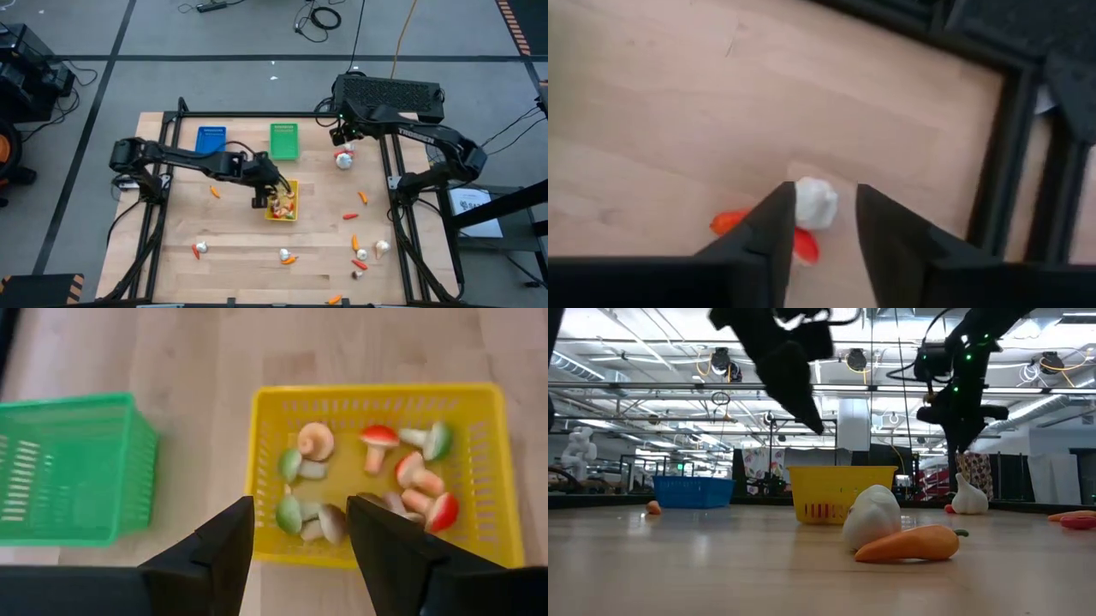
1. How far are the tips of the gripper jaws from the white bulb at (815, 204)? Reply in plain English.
Distance from the fingertips to the white bulb at (815, 204): 3.8 inches.
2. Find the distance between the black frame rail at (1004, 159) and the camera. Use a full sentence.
The camera depth at the black frame rail at (1004, 159) is 9.3 inches.
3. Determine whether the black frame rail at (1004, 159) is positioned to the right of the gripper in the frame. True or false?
True.
